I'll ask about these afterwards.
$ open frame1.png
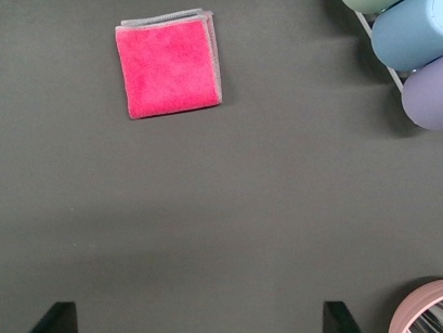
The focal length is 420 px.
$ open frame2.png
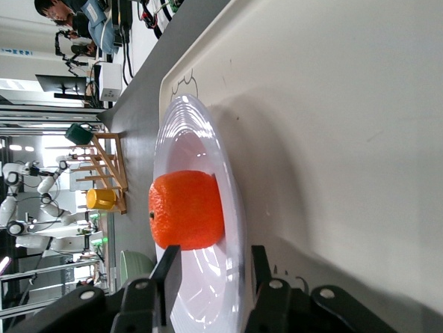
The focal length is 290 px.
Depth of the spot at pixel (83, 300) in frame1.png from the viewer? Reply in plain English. That's 599 mm.
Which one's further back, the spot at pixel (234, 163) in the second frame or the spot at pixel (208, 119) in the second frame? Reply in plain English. The spot at pixel (234, 163) in the second frame is farther.
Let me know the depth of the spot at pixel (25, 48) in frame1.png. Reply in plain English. Roughly 536 mm from the viewpoint.
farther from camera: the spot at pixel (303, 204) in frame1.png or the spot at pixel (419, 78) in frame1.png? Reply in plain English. The spot at pixel (303, 204) in frame1.png is deeper.
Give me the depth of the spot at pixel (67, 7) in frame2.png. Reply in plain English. It's about 2790 mm away.
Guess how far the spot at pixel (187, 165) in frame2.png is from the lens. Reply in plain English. 271 mm from the camera.
